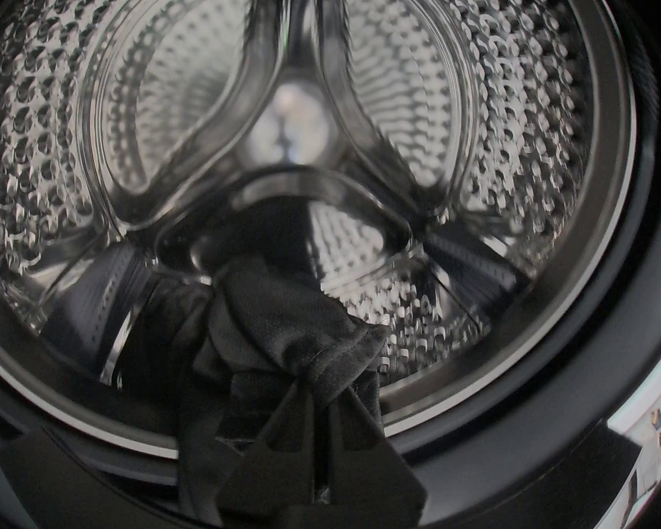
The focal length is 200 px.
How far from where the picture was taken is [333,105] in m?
0.16

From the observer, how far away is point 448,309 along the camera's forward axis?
23.5 cm

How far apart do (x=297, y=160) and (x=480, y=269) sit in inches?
8.78

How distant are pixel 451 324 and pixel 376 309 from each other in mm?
106

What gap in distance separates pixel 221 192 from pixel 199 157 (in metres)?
0.04

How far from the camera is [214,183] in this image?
181 mm

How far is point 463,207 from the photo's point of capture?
0.27 m

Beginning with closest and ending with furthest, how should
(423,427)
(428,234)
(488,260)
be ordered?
1. (423,427)
2. (488,260)
3. (428,234)

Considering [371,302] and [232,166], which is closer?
[232,166]

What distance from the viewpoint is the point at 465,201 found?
262 millimetres

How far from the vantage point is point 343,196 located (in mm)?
236

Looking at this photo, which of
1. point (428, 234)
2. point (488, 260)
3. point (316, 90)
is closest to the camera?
point (316, 90)

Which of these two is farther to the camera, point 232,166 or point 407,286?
point 407,286

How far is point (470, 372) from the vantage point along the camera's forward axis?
112mm

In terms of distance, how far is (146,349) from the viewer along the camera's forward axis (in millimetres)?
126

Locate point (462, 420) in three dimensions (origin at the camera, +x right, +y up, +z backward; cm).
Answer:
(8.9, -10.2, -9.8)

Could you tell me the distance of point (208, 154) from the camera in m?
0.16

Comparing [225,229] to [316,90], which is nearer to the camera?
[316,90]

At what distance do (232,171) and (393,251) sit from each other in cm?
26.1

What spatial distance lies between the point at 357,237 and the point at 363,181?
0.301 feet

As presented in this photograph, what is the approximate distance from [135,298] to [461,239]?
0.39m

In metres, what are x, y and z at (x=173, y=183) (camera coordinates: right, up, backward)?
(-0.167, 0.088, -0.171)

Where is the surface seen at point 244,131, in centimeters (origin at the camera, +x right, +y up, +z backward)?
(-7.7, 12.2, -15.5)
